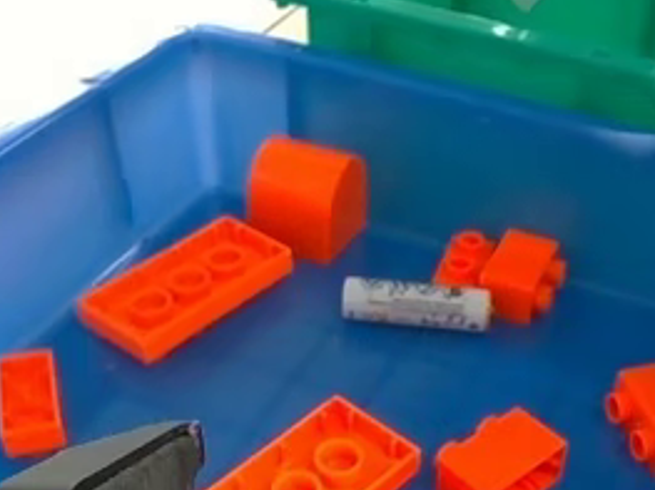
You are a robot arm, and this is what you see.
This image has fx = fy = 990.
Which is nearer in depth, the spot at column 459, row 453 or the spot at column 382, row 344?
spot at column 459, row 453
Between the spot at column 459, row 319 and the spot at column 173, row 448, how far is it? Give it in cm. A rough figure will do. Just the number.
21
What distance is the spot at column 123, row 411 from the camera at? Give it in cm. A rough figure will do. Just the number.
28
Tell which is farther away: the spot at column 173, row 448 or the spot at column 526, row 225.
spot at column 526, row 225
Is the spot at column 474, row 272 more than 15 cm from where the picture was taken? Return a boolean.
true
